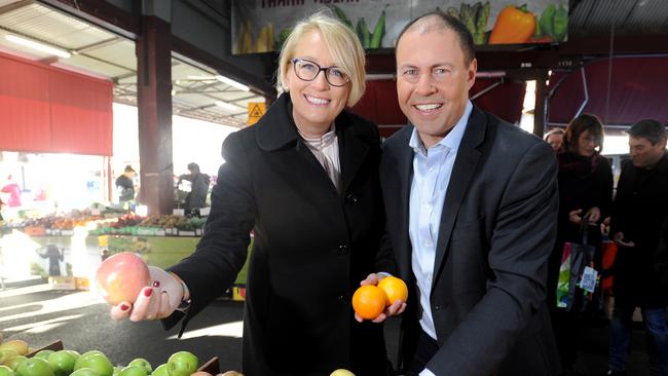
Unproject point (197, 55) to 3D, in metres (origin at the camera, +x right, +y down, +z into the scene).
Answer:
(-2.04, -1.98, 6.34)

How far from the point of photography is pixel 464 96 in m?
1.27

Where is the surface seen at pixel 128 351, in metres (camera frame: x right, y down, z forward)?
(-1.79, 1.43, 3.70)

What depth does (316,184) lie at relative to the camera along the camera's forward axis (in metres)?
1.45

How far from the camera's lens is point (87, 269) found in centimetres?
550

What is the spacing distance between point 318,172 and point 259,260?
0.39 meters

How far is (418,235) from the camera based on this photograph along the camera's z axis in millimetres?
1369

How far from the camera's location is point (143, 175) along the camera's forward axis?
5.64 metres

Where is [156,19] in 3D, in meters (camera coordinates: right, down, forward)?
(-2.21, -2.11, 5.29)

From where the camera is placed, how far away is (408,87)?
1259mm

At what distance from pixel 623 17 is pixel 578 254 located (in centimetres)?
632

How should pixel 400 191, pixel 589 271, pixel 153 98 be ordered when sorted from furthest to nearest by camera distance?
pixel 153 98 → pixel 589 271 → pixel 400 191

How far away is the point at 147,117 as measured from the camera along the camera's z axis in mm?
5555

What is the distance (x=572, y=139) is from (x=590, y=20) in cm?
576

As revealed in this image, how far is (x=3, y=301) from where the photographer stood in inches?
207

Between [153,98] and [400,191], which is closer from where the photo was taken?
[400,191]

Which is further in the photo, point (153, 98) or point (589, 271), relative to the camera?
point (153, 98)

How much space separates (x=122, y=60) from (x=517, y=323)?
369 inches

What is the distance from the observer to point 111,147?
36.1ft

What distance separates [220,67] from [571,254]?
581cm

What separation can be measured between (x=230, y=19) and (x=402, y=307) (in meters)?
7.03

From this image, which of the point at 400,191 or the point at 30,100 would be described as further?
the point at 30,100

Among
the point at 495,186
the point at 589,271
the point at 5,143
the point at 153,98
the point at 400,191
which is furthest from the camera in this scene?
the point at 5,143
